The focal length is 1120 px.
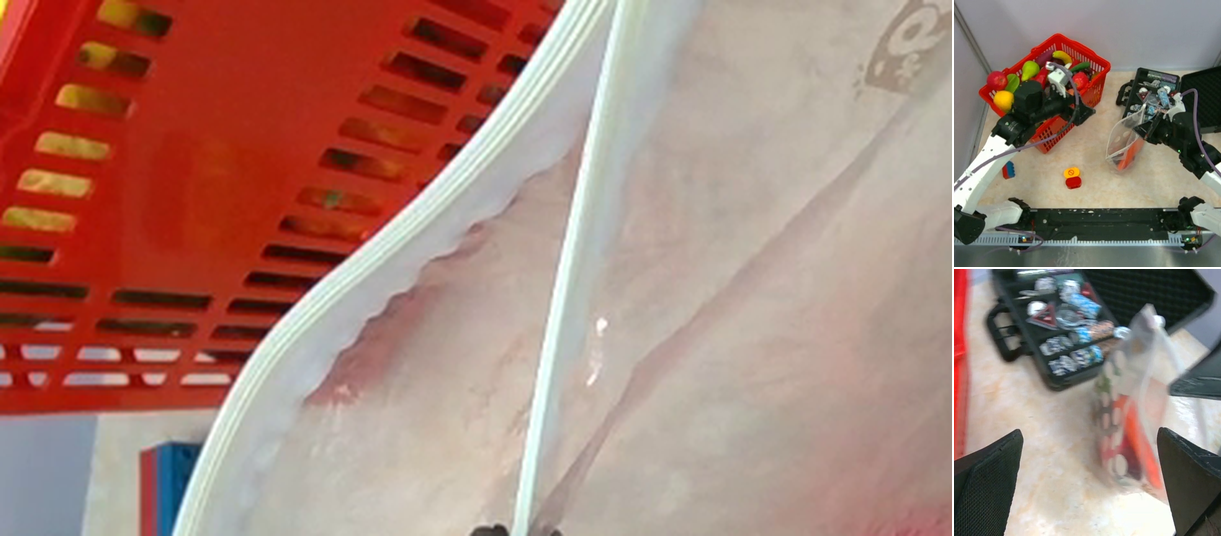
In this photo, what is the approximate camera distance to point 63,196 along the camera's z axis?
0.383 m

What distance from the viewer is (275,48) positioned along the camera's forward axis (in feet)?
1.257

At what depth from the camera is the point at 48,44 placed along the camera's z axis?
0.338 m

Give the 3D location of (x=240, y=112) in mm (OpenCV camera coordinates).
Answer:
(-80, -52, 395)

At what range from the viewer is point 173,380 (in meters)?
0.472

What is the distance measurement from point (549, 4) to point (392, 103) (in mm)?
70

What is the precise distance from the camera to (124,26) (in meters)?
0.352

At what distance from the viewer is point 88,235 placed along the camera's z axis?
399mm

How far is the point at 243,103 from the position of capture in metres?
0.393

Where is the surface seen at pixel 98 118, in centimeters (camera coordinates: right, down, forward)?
(-11.9, -4.6, 36.9)

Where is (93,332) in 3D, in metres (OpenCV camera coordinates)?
(-0.145, 0.026, 0.433)

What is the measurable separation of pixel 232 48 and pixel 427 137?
9.6 centimetres

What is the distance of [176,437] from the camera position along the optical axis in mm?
699

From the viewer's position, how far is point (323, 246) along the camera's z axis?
45.9cm
